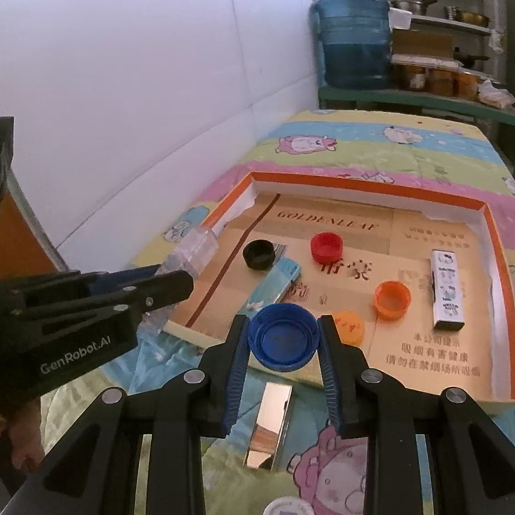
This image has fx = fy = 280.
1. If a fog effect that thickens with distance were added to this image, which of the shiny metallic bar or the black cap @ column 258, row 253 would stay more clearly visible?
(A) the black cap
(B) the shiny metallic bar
B
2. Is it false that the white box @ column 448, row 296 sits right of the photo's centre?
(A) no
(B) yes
A
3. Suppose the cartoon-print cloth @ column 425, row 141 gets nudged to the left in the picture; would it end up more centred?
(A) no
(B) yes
B
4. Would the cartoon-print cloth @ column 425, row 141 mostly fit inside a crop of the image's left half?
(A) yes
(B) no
B
